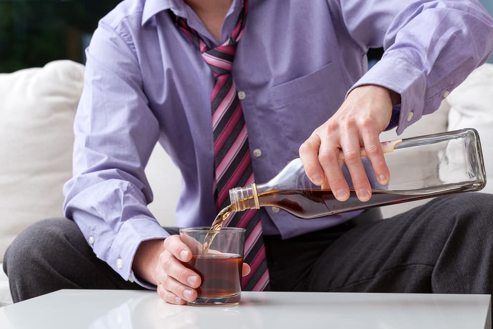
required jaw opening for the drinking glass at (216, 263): 8.9 centimeters
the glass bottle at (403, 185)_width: 6.9 centimeters
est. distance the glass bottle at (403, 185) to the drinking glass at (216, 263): 22.9 centimeters
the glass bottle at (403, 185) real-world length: 28.9 centimeters
